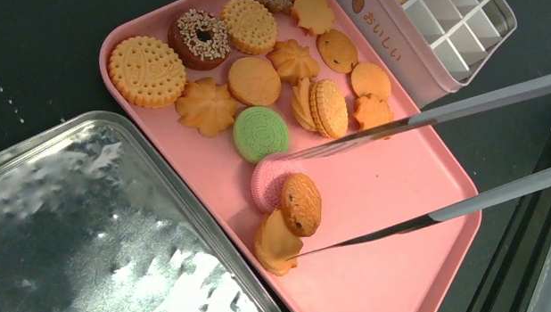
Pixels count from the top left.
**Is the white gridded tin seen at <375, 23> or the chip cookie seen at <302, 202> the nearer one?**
The chip cookie

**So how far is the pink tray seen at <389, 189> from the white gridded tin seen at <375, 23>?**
0.149 metres

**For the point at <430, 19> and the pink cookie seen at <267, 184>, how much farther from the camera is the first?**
0.085 metres

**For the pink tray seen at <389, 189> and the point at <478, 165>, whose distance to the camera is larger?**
The point at <478, 165>

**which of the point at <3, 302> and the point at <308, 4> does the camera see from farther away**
The point at <308, 4>

